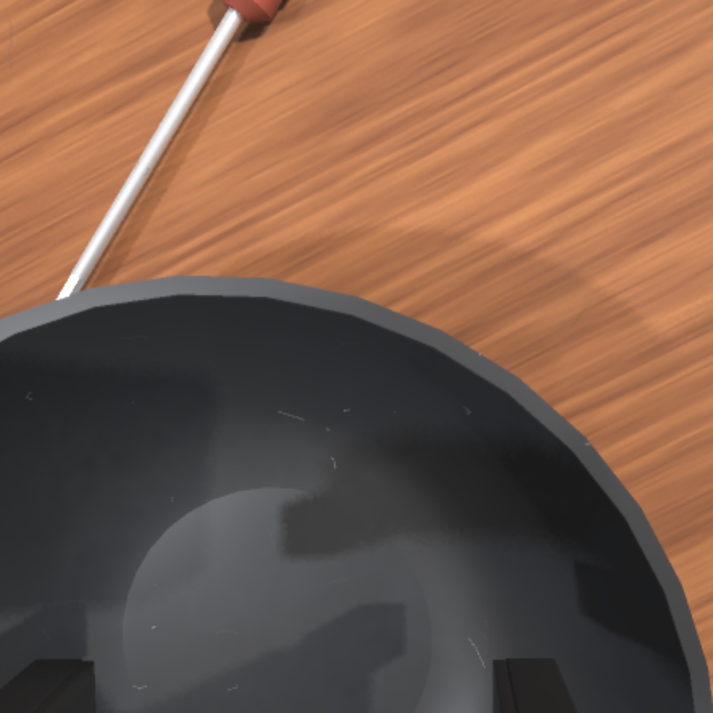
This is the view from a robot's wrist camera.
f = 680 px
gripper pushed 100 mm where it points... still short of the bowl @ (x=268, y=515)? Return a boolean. False
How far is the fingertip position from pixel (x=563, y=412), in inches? 3.2 in
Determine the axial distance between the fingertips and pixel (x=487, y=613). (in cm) 4.5 cm
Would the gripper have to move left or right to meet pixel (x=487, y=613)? Right
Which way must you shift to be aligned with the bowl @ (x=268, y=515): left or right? Left
